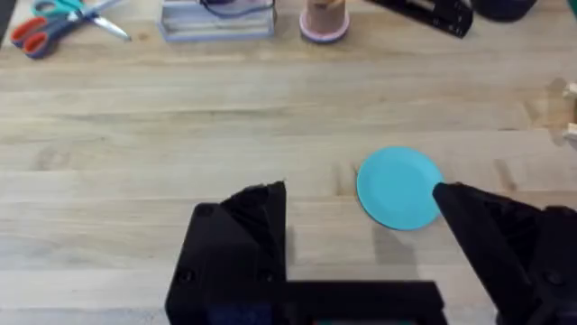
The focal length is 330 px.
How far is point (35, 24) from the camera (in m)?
0.562
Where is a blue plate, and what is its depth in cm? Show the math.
Location: (399, 176)
Opposite edges: (399, 147), (399, 229)
Apparent span = 229 - 147 = 82 px
Physical span: about 11.3 cm
Depth = focal length * physical span / apparent span = 330 * 11.3 / 82 = 45.5 cm
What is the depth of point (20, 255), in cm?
43.4
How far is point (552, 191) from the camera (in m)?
0.431
